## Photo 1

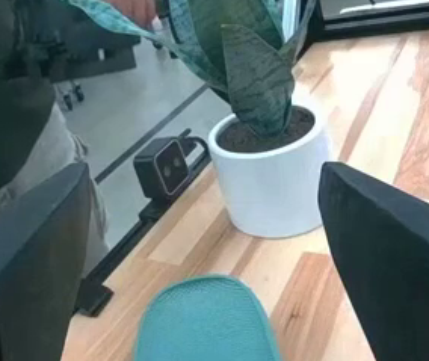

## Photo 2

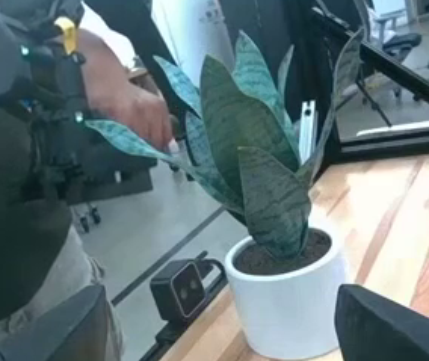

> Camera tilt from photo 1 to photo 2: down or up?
Up
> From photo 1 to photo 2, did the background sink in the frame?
Yes
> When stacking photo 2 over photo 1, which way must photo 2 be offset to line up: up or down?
Up
